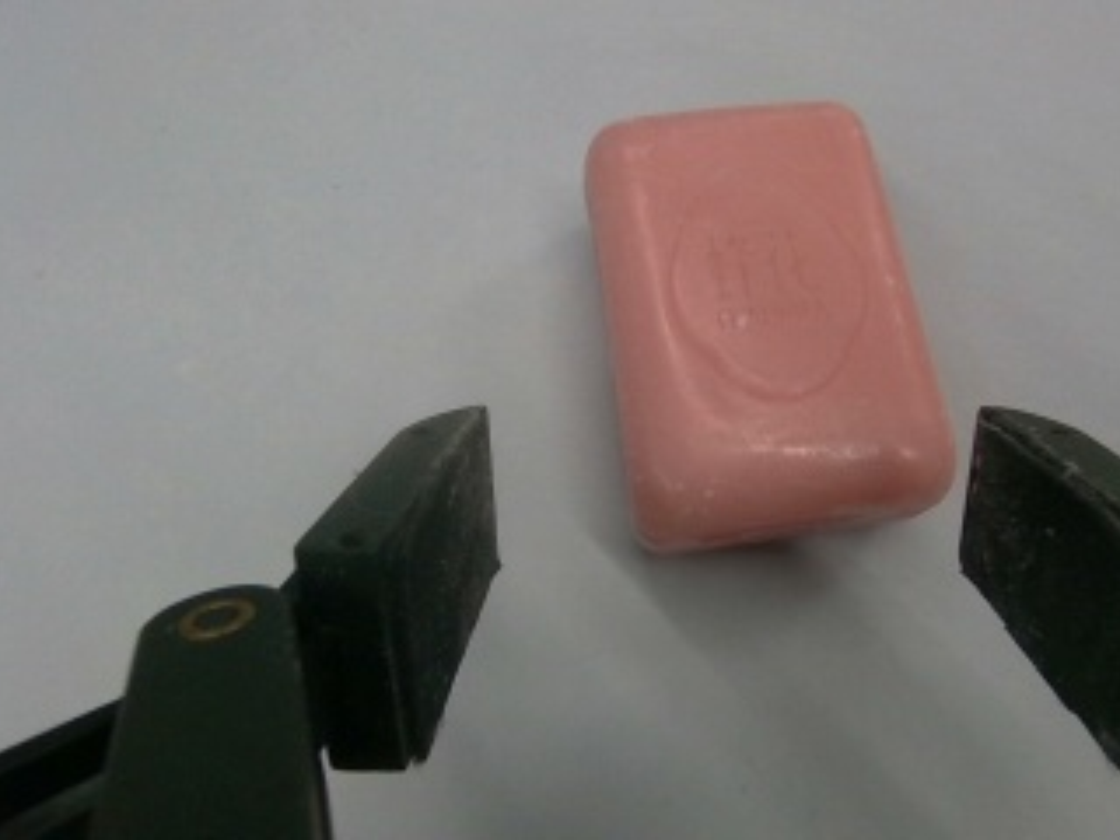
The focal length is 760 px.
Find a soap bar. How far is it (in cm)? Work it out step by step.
Position in the image: (761, 316)
Endpoints: (736, 109), (802, 535)
Size in pixels = sqrt((802 - 736)^2 + (535 - 109)^2) = 431 px
True size ≈ 7.4 cm
Distance = focal length * true size / size in pixels = 760 * 7.4 / 431 = 13.0 cm
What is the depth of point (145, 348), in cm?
14.6
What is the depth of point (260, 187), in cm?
15.9
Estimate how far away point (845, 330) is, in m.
0.121
